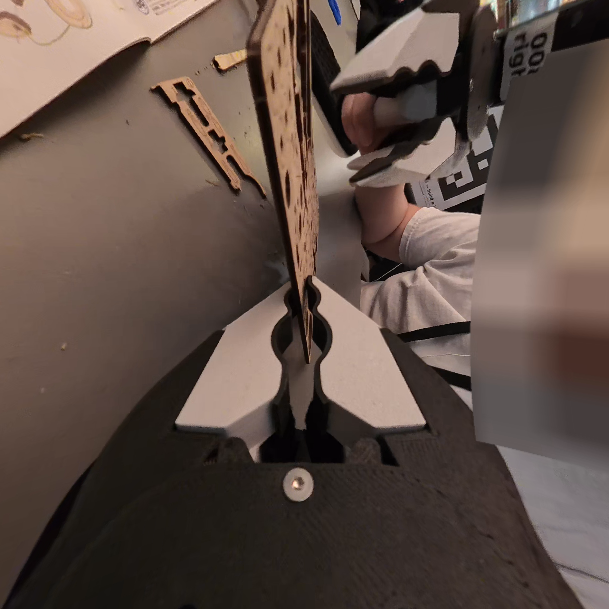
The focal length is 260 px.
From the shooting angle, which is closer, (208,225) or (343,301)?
(343,301)

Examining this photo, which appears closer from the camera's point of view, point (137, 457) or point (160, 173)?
point (137, 457)

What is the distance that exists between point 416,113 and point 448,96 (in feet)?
0.07

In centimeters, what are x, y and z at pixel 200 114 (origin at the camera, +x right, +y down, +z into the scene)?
(-6.6, -12.1, 16.6)

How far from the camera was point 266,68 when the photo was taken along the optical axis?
0.168 feet

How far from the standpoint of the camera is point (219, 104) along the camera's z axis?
0.603ft

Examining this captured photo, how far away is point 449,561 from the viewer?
0.134 feet

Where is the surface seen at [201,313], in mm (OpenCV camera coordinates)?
(-54, 5, 138)

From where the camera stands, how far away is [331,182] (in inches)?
13.22

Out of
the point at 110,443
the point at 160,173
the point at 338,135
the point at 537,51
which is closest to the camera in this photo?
the point at 110,443

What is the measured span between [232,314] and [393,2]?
164.3 cm

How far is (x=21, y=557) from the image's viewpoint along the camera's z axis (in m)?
0.07

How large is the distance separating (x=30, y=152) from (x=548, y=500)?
0.40 metres

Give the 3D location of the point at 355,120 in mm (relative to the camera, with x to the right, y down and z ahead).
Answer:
(41, -150, 211)

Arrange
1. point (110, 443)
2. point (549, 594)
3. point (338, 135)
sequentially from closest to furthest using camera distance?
point (549, 594), point (110, 443), point (338, 135)

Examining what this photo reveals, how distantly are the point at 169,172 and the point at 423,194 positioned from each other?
0.78 meters

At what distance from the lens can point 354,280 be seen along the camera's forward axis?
12.92 inches

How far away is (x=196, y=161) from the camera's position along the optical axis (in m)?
0.16

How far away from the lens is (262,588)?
0.128 ft

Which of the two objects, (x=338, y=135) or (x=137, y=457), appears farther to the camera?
(x=338, y=135)

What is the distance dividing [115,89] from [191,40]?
91 millimetres

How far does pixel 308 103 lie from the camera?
0.14 metres

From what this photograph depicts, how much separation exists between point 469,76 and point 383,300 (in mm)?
275
